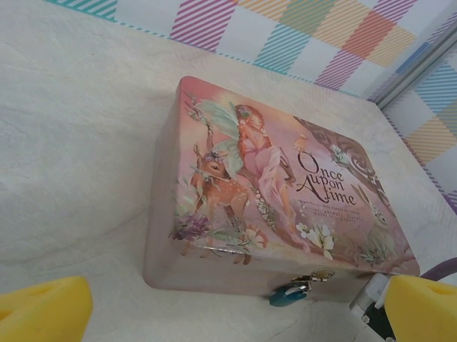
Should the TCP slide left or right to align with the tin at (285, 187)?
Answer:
The tin at (285, 187)? right.
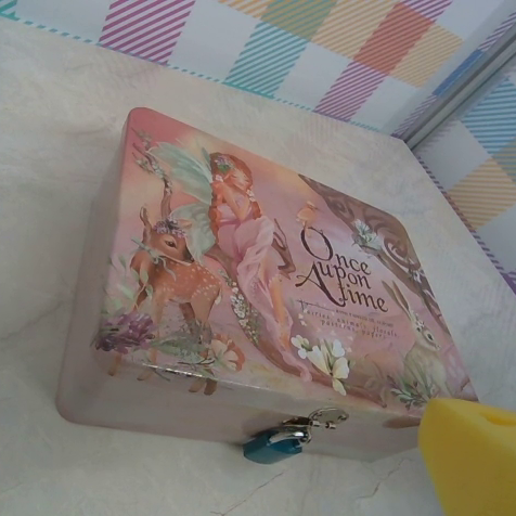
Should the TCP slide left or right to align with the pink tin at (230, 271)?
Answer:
The pink tin at (230, 271)? right.
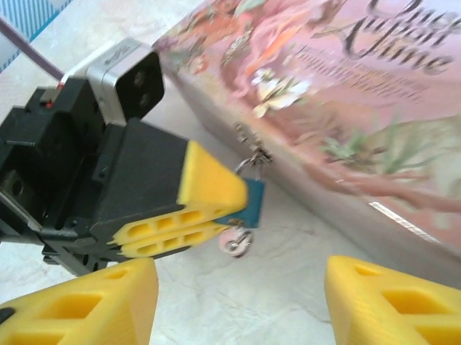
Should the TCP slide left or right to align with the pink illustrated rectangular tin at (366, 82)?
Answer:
The pink illustrated rectangular tin at (366, 82)? right.
